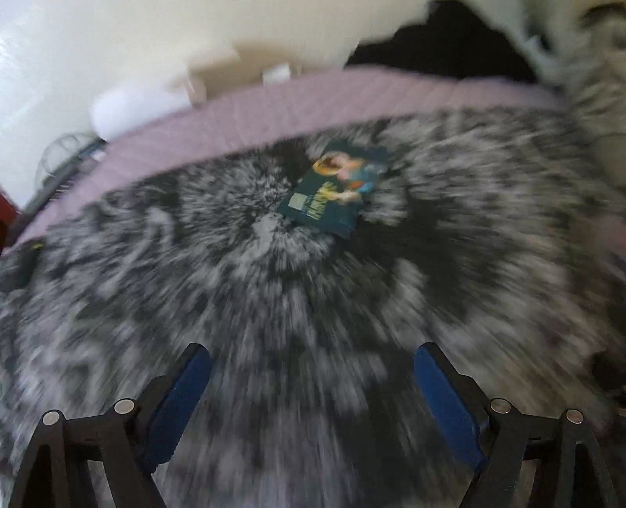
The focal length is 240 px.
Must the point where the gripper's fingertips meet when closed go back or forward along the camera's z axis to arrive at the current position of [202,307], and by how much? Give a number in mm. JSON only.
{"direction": "forward", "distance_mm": 36}

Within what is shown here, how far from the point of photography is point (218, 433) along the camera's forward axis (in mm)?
120

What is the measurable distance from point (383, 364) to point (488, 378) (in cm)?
7.2

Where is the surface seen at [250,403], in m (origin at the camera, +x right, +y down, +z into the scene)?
(-0.033, 0.080, 0.129)

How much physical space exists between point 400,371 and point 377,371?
0.044 feet

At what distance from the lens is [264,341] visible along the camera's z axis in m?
0.15

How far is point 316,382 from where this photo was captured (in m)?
0.13

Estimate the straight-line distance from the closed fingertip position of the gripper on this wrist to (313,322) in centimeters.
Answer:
2.3

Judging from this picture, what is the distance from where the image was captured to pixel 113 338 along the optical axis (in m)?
0.16

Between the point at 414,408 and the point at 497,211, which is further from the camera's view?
the point at 497,211

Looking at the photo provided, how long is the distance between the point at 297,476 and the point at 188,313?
128 millimetres

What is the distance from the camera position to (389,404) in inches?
4.73

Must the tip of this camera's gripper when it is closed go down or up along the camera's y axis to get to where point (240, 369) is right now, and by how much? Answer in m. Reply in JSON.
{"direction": "down", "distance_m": 0.029}

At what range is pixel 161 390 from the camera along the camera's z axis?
0.07 meters

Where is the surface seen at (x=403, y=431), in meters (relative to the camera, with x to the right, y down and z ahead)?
(0.053, 0.092, 0.111)

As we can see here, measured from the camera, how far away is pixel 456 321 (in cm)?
14.0

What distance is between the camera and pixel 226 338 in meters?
0.15

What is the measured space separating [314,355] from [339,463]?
6.7cm

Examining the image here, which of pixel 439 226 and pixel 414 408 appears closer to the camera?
pixel 414 408

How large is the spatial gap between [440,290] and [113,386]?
250 millimetres

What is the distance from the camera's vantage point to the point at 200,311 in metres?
0.17

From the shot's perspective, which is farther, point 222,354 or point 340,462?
point 222,354

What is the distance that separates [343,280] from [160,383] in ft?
0.41

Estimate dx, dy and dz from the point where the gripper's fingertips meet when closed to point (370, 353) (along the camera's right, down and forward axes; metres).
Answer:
(0.037, 0.017, 0.007)

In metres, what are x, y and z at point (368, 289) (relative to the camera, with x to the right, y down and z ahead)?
(0.039, 0.016, 0.160)
